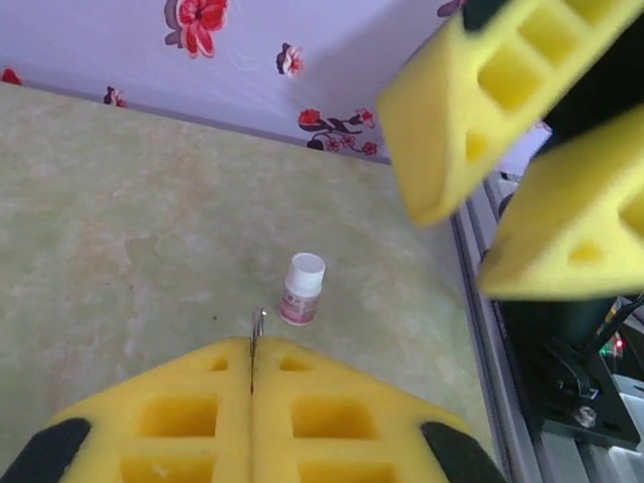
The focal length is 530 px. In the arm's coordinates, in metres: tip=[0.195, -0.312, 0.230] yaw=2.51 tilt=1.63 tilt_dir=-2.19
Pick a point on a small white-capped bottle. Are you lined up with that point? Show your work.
Small white-capped bottle: pixel (301, 289)
Spot straight below the gripper: below the picture
Offset right in the picture ≈ 0.055 m
Offset up in the picture ≈ 0.238 m
Picture right, in the arm's axes = (cos(yaw), sin(yaw)) = (cos(2.51), sin(2.51)) = (-0.807, 0.590)
Picture up, in the arm's axes = (-sin(yaw), cos(yaw)) = (-0.590, -0.807)
Move = offset right × picture right + offset up × picture up = 0.055 × (-0.807, 0.590) + 0.238 × (-0.590, -0.807) = (-0.185, -0.160) m
Target = tip + move = (0.195, -0.312) + (-0.185, -0.160) = (0.010, -0.472) m
Length of the move = √((-0.185)² + (-0.160)²) = 0.245 m
Lined up (within 0.02 m)? 0.245 ≥ 0.02, so no
